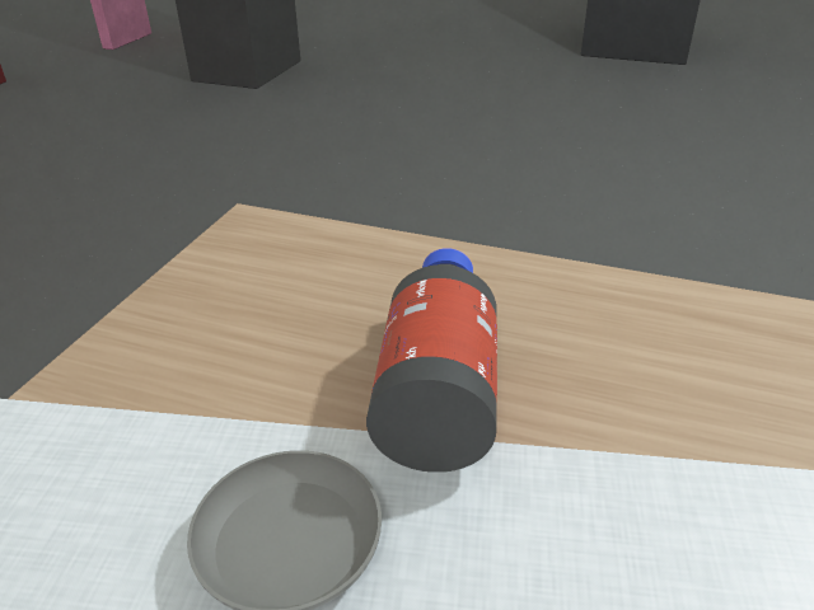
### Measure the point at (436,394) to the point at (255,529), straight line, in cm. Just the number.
9.6

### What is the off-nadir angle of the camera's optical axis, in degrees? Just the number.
54

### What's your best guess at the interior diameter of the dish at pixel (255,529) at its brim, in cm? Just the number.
7.5

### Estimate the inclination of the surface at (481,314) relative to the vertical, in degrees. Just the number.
45

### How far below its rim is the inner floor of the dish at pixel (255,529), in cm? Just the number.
1.1

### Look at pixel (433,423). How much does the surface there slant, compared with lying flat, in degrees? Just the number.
90

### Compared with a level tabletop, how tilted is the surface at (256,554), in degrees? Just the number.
0

